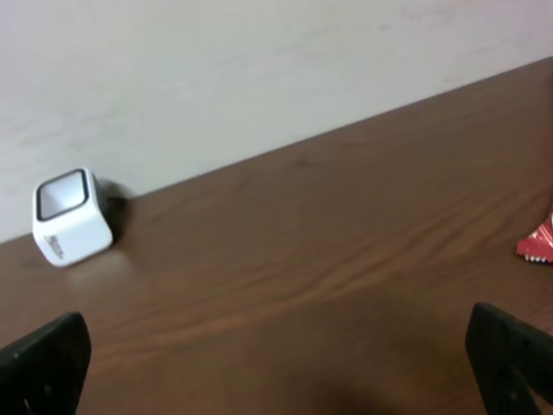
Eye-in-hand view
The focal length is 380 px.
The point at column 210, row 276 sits 396 mm from the camera.
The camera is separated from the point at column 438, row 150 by 475 mm.
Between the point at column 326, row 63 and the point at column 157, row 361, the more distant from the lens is the point at column 326, row 63.
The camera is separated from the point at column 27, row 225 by 621 mm.
